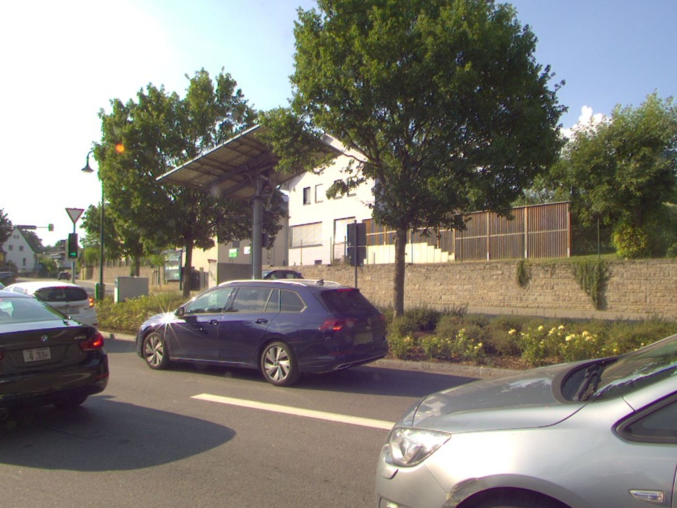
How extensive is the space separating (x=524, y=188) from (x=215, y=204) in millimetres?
10603

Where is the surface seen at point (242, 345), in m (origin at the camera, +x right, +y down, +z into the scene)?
(-1.42, 1.29, 7.69)

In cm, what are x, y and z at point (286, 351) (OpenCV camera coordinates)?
(-72, 130, 726)

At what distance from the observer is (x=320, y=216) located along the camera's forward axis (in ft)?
137

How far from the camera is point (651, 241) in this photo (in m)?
21.4

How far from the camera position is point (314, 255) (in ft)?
138

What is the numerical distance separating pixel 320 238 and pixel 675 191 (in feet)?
80.6

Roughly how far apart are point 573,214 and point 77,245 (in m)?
23.7

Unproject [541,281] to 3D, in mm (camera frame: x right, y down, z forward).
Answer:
(8761, 1171, 22844)

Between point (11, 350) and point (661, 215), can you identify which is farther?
point (661, 215)

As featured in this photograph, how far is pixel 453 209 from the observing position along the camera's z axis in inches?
440

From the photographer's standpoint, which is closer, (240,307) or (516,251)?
(240,307)

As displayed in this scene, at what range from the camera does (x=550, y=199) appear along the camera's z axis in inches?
1027

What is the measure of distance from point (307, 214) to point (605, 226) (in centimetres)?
2307

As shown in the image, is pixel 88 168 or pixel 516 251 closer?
pixel 88 168

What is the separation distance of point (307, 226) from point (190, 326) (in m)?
34.7

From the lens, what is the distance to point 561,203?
24672 millimetres

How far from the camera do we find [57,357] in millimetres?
5228

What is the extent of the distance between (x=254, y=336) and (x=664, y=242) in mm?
20109

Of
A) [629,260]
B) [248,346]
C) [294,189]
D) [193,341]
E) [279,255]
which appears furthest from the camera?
[279,255]

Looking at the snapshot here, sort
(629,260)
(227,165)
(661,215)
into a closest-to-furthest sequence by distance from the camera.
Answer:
(227,165), (629,260), (661,215)

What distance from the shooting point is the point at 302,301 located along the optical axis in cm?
742

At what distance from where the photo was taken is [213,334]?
8.03m
